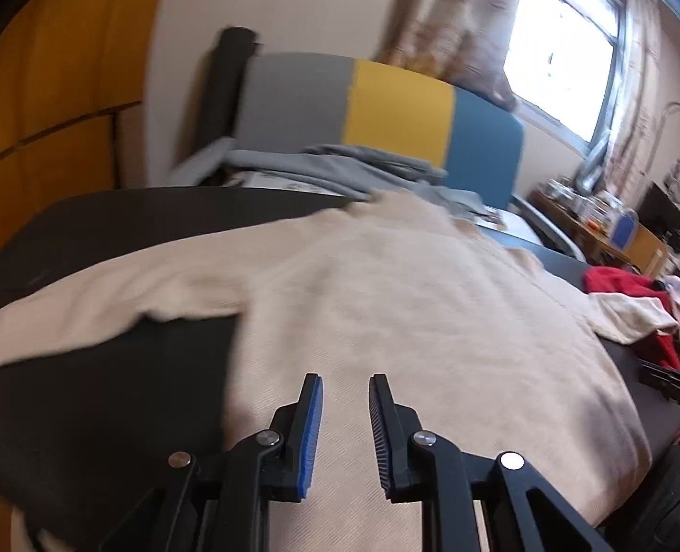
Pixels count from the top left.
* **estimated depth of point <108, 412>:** 14.7 centimeters
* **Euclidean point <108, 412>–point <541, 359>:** 41.6 centimeters
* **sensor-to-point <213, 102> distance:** 86.8 centimeters
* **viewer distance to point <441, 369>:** 23.3 centimeters
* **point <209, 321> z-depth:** 24.0 centimeters
